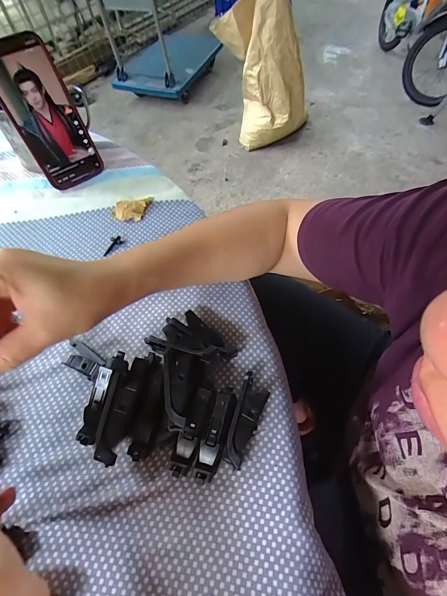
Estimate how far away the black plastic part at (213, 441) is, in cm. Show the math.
Edge pixels: (228, 388), (203, 482)
Physical size ≈ 7.7 cm
Size in pixels = √((228 - 203)² + (482 - 388)²) = 97 px
Focal length ≈ 320 px
Distance = focal length · physical size / size in pixels = 320 · 7.7 / 97 = 25.4 cm
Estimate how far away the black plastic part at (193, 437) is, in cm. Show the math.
Edge pixels: (206, 389), (175, 476)
Physical size ≈ 7.3 cm
Size in pixels = √((206 - 175)² + (476 - 389)²) = 92 px
Distance = focal length · physical size / size in pixels = 320 · 7.3 / 92 = 25.4 cm
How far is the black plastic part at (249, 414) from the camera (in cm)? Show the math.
Edge pixels: (252, 372), (225, 461)
Physical size ≈ 7.5 cm
Size in pixels = √((252 - 225)² + (461 - 372)²) = 93 px
Distance = focal length · physical size / size in pixels = 320 · 7.5 / 93 = 25.8 cm
